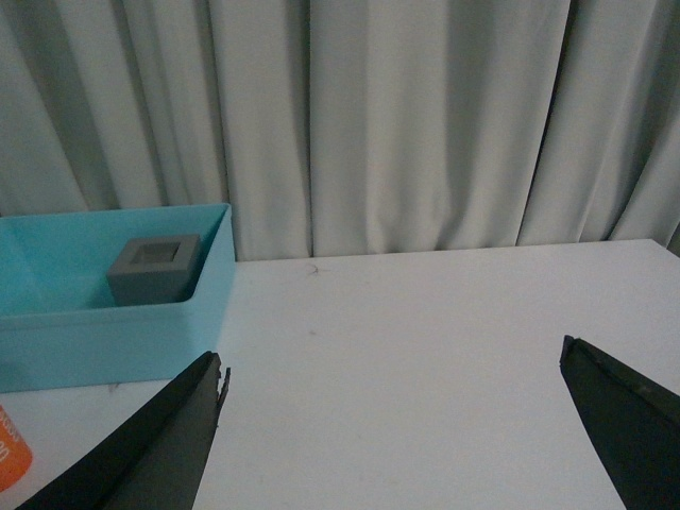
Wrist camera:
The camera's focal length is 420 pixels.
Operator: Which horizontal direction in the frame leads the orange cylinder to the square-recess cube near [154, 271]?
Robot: right
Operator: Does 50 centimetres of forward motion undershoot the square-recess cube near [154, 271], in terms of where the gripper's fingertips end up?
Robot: no
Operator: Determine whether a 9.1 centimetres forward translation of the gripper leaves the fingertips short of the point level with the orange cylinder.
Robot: yes
